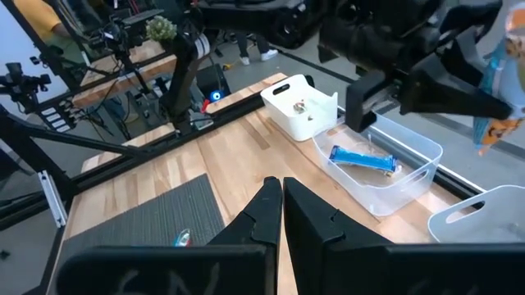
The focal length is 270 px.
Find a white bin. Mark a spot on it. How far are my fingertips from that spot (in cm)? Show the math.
Where the fingertips would meet: pixel (286, 191), depth ≈ 10.9 cm
White bin: pixel (383, 192), depth ≈ 39.9 cm
Forward = object depth - fingertip depth = 39.9 - 10.9 = 29.0 cm
Right of the fingertips ≈ 17.3 cm
Down from the fingertips ≈ 5.2 cm
Total distance = √(forward² + right² + down²) = √(29.0² + 17.3² + 5.2²) = 34.2 cm
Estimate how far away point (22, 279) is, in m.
1.707
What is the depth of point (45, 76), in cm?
170.8
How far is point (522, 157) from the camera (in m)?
1.415
